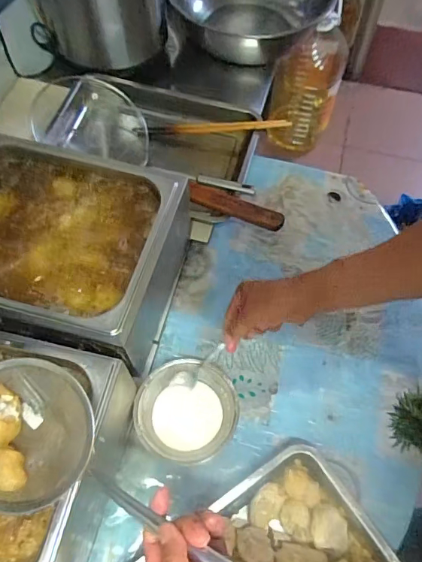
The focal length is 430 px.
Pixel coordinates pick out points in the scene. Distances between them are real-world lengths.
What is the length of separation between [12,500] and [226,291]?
45.2 cm

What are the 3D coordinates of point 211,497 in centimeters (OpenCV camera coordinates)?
(0.2, 31.7, 61.6)

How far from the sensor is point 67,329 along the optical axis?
1.789 ft

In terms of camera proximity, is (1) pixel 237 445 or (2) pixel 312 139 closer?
(1) pixel 237 445

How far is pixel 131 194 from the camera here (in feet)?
2.177

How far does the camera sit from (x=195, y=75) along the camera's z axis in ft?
3.539

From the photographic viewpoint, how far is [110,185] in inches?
26.52

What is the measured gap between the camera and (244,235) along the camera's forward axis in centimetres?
82.5

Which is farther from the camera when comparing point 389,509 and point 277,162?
point 277,162

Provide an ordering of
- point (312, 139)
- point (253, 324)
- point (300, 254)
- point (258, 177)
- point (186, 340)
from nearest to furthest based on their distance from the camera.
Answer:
1. point (253, 324)
2. point (186, 340)
3. point (300, 254)
4. point (258, 177)
5. point (312, 139)

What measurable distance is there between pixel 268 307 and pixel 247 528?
311 mm

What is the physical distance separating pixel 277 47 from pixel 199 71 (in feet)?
0.639

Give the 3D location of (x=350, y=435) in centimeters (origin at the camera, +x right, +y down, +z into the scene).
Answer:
(21.9, 24.1, 64.9)

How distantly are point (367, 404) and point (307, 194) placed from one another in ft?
1.393

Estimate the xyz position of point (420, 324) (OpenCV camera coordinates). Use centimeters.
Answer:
(36.9, 7.7, 73.5)

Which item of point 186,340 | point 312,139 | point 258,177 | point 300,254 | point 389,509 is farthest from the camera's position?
point 312,139

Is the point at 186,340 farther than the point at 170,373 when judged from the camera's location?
Yes

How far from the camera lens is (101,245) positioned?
2.031 feet

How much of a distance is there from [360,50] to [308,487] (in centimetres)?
236.6

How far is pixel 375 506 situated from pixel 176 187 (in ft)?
1.811

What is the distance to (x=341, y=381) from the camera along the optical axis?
69.3 cm

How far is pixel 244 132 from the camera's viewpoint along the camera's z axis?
88.8cm

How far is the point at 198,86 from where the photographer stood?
1.113 metres
